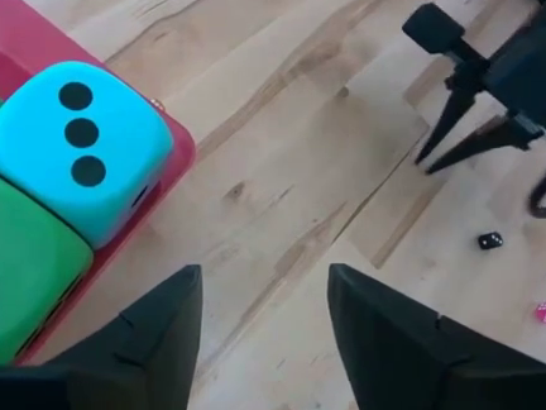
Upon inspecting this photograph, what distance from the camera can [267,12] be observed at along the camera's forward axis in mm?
379

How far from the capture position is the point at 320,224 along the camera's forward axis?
0.338 m

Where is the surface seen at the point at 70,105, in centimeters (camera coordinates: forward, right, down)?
(20.6, -10.7, -5.3)

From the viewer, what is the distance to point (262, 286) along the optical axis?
305 mm

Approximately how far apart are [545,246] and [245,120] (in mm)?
319

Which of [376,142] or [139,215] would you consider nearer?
[139,215]

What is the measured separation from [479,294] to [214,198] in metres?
0.250

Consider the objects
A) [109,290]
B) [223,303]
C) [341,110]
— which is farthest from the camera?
[341,110]

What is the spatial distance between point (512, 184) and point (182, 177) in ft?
1.092

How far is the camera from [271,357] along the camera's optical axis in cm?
29.3

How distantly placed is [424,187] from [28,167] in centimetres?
32.5

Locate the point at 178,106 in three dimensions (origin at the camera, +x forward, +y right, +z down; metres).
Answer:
(0.320, -0.075, -0.078)

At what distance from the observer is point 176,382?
75 millimetres

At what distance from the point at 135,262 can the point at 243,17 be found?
0.780ft

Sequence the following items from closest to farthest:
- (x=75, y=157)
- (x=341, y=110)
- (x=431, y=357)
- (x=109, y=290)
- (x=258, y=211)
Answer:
(x=431, y=357), (x=75, y=157), (x=109, y=290), (x=258, y=211), (x=341, y=110)

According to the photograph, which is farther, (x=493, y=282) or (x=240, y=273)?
(x=493, y=282)

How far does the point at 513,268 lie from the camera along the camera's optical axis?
40.1cm

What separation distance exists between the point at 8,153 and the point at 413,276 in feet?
1.024

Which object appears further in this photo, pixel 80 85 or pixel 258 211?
pixel 258 211

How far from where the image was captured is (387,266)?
1.149 ft

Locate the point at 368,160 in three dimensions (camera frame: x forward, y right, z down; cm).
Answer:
(37.4, 8.4, -4.0)

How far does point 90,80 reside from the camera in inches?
8.43

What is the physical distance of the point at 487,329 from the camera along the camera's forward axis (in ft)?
1.217
